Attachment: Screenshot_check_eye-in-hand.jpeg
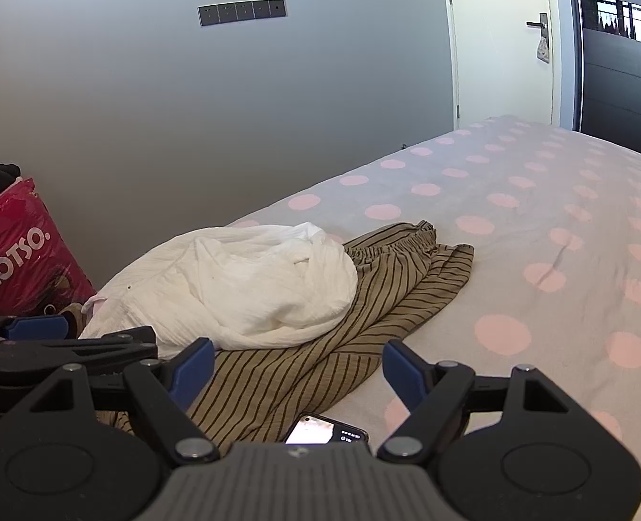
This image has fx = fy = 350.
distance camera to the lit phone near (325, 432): 307 millimetres
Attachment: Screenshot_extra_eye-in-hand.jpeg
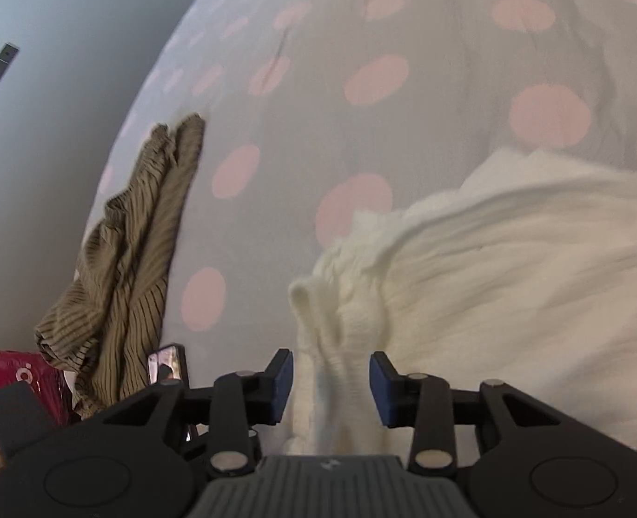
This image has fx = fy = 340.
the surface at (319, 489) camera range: 48 millimetres
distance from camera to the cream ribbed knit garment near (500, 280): 155 millimetres
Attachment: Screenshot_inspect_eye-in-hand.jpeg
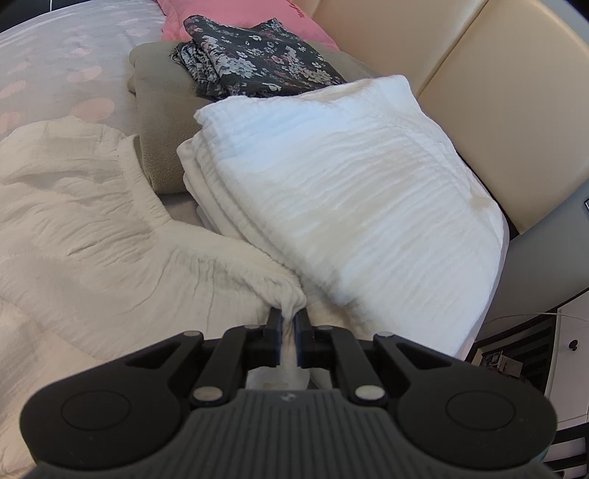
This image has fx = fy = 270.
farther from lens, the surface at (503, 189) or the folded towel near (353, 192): the surface at (503, 189)
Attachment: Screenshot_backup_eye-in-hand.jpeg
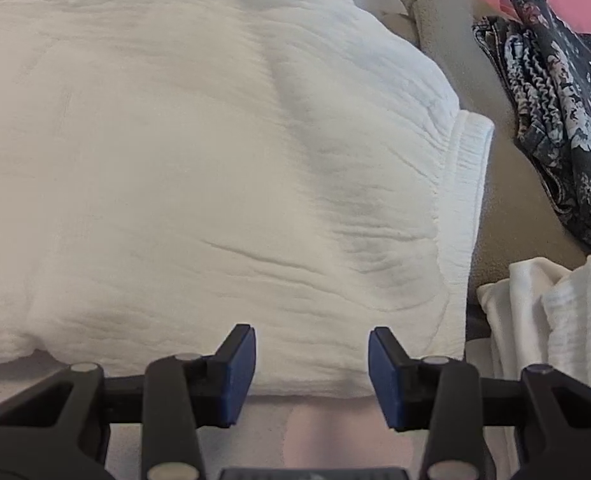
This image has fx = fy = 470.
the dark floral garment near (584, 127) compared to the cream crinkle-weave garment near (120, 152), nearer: the cream crinkle-weave garment
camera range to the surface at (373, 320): 208 millimetres
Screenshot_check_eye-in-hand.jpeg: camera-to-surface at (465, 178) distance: 788 millimetres
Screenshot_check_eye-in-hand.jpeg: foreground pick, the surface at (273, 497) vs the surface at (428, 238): the surface at (273, 497)
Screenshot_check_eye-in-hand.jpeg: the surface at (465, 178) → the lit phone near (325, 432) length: 692 millimetres
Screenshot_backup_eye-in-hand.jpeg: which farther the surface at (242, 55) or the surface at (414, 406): the surface at (242, 55)
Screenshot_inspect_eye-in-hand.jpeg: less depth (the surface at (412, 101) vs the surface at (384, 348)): the surface at (384, 348)
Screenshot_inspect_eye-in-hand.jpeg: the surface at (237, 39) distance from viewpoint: 300 millimetres
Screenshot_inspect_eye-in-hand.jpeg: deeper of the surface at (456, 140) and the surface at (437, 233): the surface at (456, 140)
